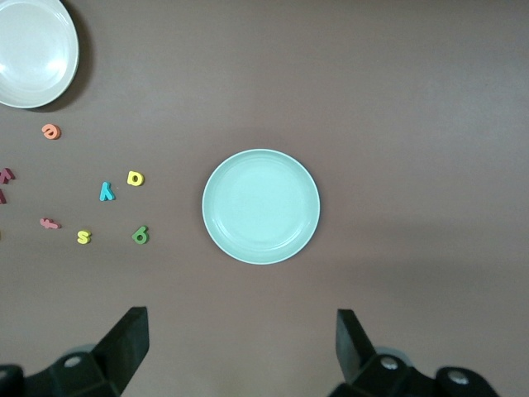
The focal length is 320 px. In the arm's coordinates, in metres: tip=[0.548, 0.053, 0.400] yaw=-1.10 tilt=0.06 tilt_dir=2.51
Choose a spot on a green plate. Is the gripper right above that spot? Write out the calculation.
Green plate: at (261, 207)
Spot straight below the gripper: (270, 201)
Error right in the image: about -0.015 m
Error up in the image: about -0.010 m
Image right, in the arm's axes = (cos(yaw), sin(yaw)) = (cos(-1.10), sin(-1.10)) = (0.454, -0.891)
Image up, in the arm's axes = (-sin(yaw), cos(yaw)) = (0.891, 0.454)
Move = error right * image right + error up * image up = -0.015 * (0.454, -0.891) + (-0.010) * (0.891, 0.454) = (-0.016, 0.009) m
Target = tip + move = (0.548, 0.053) + (-0.016, 0.009) = (0.532, 0.062) m
Distance to move = sqrt((-0.016)^2 + 0.009^2) = 0.018 m
Lined up (within 0.02 m)? 0.018 < 0.02, so yes
